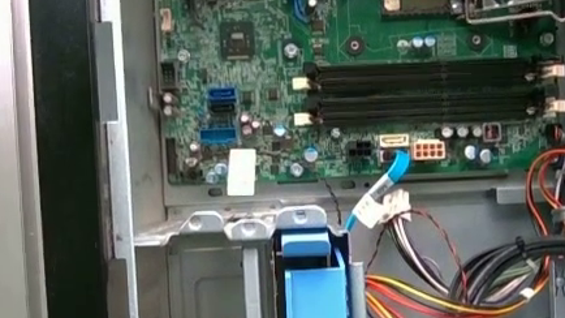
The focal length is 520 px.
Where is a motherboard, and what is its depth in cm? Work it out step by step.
Position in the image: (349, 21)
Edges: (159, 31), (555, 31)
Apparent size = 555 - 159 = 396 px
Physical size ≈ 24.1 cm
Distance from the camera = focal length * physical size / apparent size = 520 * 24.1 / 396 = 31.6 cm
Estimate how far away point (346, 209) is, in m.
0.33
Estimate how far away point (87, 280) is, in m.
0.16
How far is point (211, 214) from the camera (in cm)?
17.5
